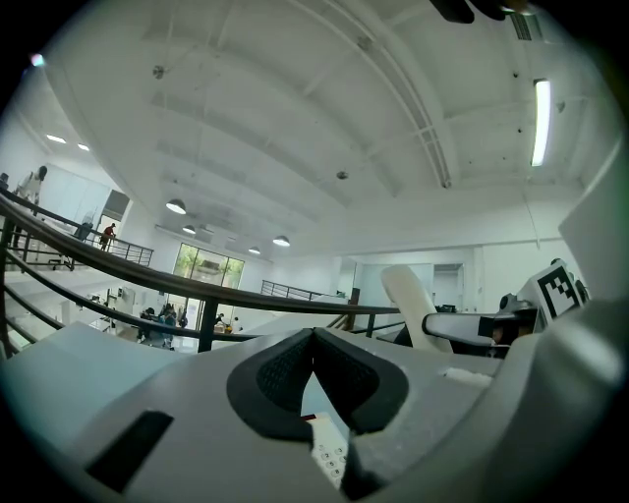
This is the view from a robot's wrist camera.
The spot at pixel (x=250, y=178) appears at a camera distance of 3.80 m.
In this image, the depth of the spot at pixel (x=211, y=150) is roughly 2.84 m.
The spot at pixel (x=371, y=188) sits 3.50 m from the camera.
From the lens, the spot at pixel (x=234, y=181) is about 3.72 m away.
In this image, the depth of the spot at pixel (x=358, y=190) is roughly 3.71 m.
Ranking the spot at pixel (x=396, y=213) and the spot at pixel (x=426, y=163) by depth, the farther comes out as the spot at pixel (x=396, y=213).
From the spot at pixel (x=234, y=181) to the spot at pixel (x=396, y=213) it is 4.42 m.
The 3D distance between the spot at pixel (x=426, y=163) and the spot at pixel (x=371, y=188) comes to 1.45 m.
